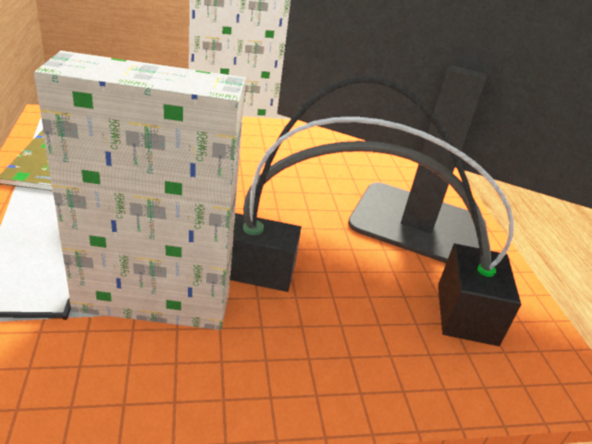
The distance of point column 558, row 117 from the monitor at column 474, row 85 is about 12.8 cm.
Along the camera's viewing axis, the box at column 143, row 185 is 56.1 cm out.
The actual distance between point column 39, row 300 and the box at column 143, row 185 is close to 24.9 cm.
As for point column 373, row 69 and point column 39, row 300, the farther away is point column 373, row 69.
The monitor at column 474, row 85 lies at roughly 75.4 cm from the camera.
